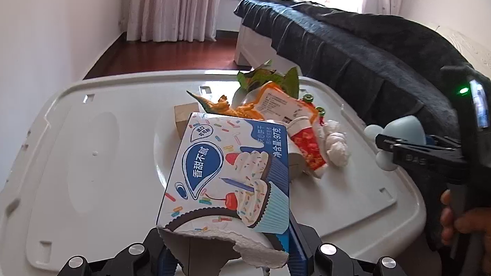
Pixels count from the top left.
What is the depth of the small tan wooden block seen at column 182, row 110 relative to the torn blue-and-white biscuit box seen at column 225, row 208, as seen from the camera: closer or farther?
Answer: farther
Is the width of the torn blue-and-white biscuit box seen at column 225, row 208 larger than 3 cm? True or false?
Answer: true
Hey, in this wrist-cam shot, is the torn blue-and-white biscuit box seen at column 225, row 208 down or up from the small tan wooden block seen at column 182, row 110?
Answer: down
